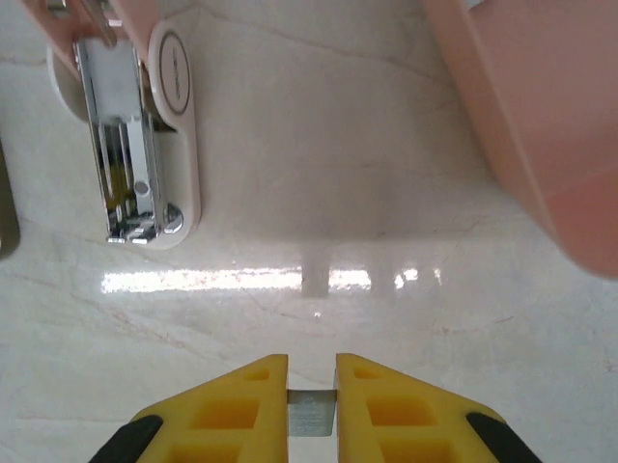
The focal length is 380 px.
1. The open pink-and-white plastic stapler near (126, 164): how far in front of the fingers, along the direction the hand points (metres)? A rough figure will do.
0.03m
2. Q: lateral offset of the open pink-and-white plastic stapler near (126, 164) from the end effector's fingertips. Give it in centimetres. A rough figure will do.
5cm left
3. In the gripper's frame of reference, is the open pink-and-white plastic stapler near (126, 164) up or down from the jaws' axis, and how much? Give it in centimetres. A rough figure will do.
4cm up
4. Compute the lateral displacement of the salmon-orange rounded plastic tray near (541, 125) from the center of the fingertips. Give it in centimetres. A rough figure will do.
7cm right
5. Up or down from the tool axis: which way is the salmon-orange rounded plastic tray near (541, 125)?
up
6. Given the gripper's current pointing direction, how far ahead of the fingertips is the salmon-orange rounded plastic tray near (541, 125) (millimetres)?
49mm
